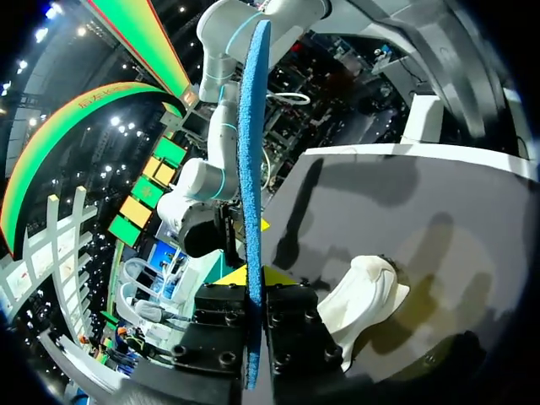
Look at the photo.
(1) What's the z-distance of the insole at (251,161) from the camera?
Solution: I'd estimate 0.2 ft.
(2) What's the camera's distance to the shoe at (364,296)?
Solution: 0.6 ft, roughly.
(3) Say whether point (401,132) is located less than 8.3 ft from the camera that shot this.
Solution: Yes.
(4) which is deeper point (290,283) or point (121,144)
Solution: Point (121,144) is farther.
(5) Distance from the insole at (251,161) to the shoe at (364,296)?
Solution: My estimate is 0.8 ft.
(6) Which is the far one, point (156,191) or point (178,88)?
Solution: Farther: point (156,191)
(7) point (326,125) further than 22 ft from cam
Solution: No.
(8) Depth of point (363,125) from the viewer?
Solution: Looks like 6.2 ft.
